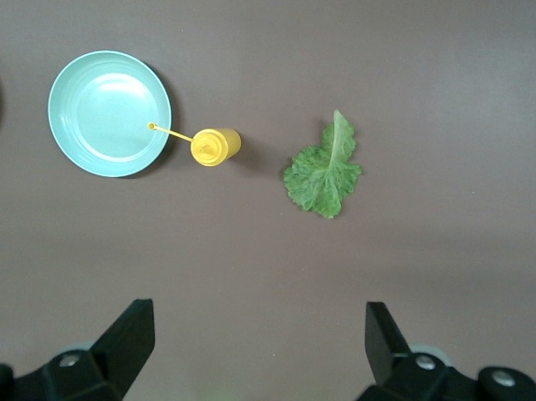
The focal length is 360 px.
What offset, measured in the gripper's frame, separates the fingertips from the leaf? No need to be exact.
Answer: 7 cm right, then 1 cm up, then 43 cm forward
